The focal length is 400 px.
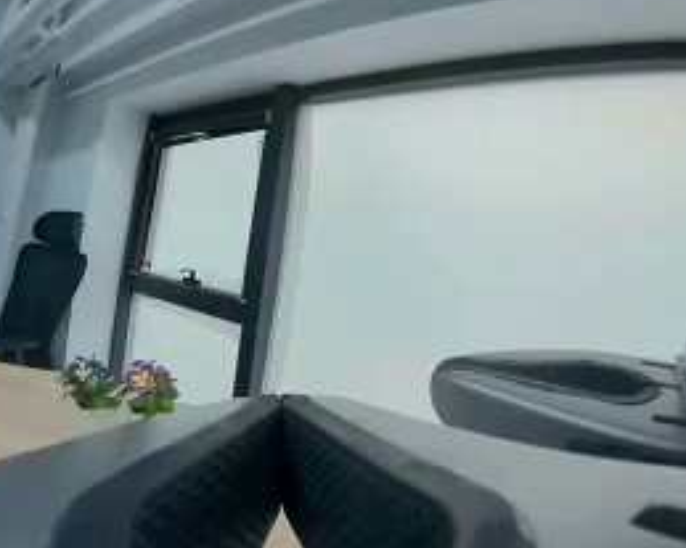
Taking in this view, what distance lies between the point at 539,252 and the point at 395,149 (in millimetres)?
564

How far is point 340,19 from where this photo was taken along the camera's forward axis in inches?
40.75

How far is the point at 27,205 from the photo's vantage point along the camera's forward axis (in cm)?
187.0

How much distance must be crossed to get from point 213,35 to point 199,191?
0.721 metres

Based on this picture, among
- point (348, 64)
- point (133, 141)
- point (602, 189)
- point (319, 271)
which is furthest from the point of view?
point (133, 141)

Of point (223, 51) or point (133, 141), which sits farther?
point (133, 141)

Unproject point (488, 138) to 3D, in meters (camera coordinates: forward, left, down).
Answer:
(1.183, -0.460, -0.404)

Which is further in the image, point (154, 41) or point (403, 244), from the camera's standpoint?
point (154, 41)

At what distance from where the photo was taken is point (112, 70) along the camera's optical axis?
5.425 ft

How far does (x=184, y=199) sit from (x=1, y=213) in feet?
3.904

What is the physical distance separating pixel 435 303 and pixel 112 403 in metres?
0.945

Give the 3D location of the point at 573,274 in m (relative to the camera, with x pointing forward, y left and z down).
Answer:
(1.075, -0.639, 0.014)

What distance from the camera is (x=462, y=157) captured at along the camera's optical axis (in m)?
1.224

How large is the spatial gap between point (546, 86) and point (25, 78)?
263.6 cm

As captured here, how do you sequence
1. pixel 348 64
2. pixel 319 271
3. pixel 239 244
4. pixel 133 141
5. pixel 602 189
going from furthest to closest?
pixel 133 141, pixel 239 244, pixel 319 271, pixel 348 64, pixel 602 189

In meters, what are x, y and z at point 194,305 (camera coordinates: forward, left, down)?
(1.631, 0.625, 0.148)

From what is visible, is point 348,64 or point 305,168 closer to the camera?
point 348,64

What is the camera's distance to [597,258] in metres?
1.043

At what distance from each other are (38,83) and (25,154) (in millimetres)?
458

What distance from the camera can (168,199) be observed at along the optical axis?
185.0 cm

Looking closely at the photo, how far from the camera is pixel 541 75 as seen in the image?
109.0cm

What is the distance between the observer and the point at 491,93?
1.175m

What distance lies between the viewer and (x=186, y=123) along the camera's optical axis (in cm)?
172.7
